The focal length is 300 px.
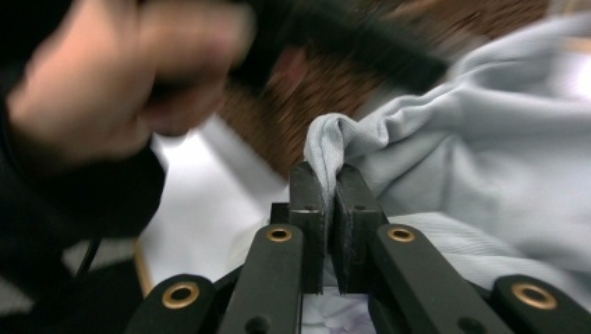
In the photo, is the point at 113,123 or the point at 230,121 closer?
the point at 113,123

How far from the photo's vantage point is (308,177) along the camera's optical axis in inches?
3.58

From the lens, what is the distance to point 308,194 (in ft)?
0.27

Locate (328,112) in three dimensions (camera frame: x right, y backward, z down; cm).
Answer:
(2.6, -23.7, -4.3)

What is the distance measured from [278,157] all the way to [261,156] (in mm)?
41

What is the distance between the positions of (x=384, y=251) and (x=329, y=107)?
186 millimetres

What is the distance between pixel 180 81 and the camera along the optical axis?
13.1 centimetres

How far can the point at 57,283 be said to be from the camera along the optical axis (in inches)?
9.43

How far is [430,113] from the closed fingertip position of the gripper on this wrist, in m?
0.05

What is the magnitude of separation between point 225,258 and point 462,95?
0.619 ft

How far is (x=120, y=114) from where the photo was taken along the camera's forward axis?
0.14 meters

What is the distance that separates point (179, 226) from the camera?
0.26 metres

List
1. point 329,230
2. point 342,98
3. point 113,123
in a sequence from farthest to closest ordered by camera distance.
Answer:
point 342,98, point 113,123, point 329,230

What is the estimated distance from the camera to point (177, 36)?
4.39 inches

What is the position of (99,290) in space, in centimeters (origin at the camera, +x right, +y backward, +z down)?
(-15.1, -23.2, 9.5)

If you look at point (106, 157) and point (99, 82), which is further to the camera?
point (106, 157)

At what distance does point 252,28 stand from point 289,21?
0.01m

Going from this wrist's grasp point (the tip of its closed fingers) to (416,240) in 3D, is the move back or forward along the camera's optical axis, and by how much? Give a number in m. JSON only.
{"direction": "back", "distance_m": 0.048}

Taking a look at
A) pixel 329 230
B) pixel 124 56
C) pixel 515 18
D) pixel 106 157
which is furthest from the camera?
pixel 515 18

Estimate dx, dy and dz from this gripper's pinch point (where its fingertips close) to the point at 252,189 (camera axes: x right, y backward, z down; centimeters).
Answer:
(-4.7, -16.0, 1.4)

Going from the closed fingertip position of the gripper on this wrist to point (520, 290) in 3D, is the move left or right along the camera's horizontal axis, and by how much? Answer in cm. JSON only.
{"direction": "right", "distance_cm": 3.0}

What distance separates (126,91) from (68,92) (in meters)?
0.02

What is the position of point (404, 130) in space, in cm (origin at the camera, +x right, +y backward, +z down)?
(3.9, -10.8, -1.3)

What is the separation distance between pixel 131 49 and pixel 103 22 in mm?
13

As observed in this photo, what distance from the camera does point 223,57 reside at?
117 millimetres

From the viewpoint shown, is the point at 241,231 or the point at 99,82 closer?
the point at 99,82

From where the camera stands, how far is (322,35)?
4.73 inches
